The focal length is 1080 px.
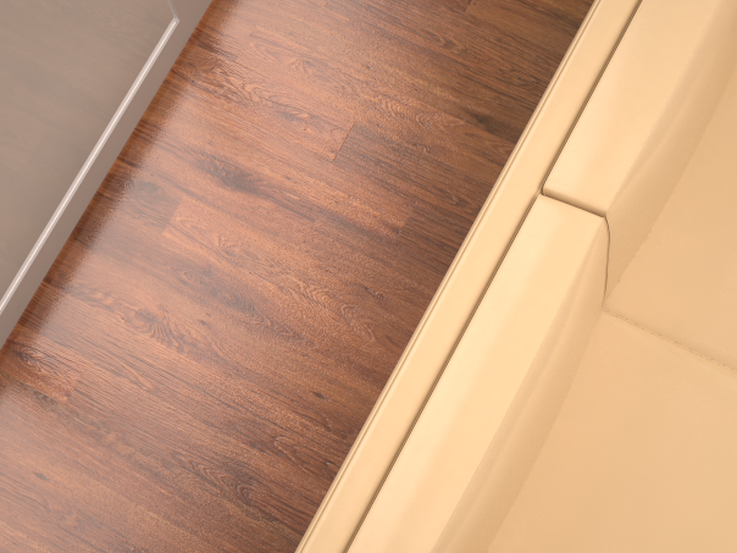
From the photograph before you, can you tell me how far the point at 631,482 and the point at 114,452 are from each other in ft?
4.08

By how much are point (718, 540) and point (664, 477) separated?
0.15 meters

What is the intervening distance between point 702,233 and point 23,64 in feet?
4.74

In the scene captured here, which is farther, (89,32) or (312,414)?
(312,414)

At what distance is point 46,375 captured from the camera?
267 cm

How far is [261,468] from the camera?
102 inches

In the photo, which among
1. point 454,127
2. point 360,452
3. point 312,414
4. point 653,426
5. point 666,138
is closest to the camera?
point 360,452

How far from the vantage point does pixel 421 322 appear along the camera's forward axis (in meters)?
1.86

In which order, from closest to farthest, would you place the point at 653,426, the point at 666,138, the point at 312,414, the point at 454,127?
the point at 666,138 → the point at 653,426 → the point at 312,414 → the point at 454,127

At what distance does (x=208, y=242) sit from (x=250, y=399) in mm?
427

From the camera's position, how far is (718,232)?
2.28 meters

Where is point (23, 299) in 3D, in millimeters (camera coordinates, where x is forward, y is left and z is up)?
(2673, 862, -58)

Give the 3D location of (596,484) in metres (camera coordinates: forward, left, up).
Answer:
(2.13, -0.45, -0.41)

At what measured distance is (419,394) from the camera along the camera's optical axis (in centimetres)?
181

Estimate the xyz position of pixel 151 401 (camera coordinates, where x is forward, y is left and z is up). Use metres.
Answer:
(2.64, 0.54, -0.31)

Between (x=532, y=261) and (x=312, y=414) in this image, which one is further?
(x=312, y=414)

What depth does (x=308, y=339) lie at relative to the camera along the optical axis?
2.67 metres

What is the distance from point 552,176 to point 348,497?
25.8 inches

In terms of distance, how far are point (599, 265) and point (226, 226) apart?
3.78ft

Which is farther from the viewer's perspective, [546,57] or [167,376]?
[546,57]

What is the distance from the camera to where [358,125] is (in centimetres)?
284

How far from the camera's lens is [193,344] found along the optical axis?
8.79ft

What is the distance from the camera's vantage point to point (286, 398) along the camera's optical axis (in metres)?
2.63
